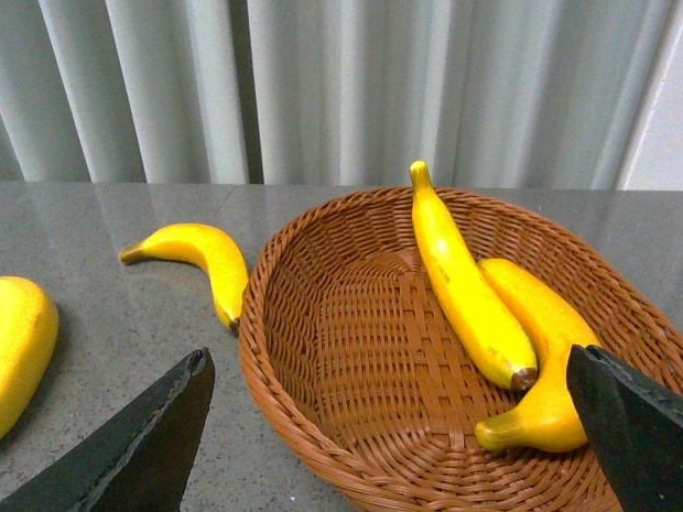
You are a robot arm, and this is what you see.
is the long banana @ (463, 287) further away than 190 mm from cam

yes

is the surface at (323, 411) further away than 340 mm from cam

no

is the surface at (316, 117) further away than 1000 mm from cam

no

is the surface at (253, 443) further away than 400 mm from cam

no

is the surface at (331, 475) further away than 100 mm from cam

yes

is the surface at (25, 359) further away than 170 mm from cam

yes

